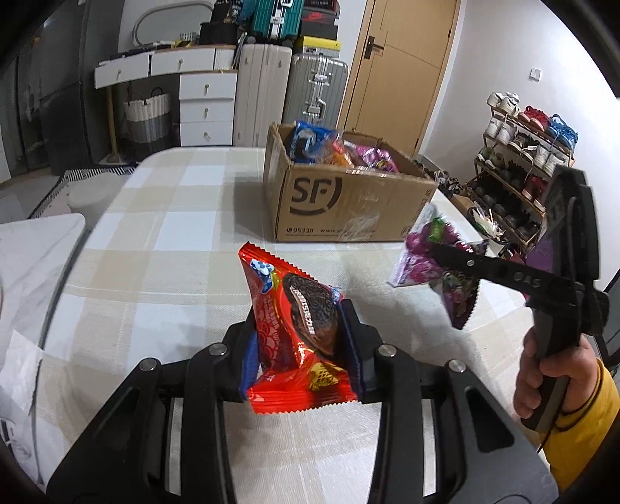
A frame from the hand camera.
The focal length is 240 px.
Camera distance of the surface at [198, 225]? 1.2 feet
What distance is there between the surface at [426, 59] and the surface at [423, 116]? 2.6 feet
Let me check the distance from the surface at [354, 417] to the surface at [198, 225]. 1.1 feet
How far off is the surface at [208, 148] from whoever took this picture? 1.9 feet
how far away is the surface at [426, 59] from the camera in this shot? 6.3 feet
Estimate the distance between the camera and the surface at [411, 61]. 6.3 feet
